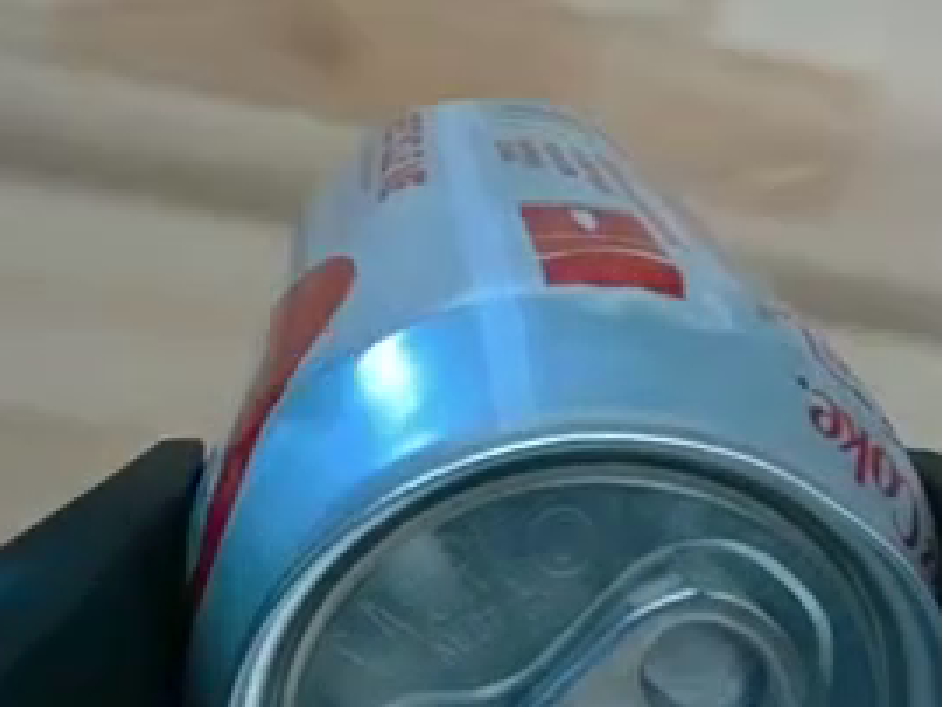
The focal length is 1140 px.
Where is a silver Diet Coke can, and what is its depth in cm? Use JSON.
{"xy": [562, 673], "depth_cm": 7.8}
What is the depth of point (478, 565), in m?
0.076
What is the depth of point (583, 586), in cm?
7.7
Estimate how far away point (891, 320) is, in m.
0.330
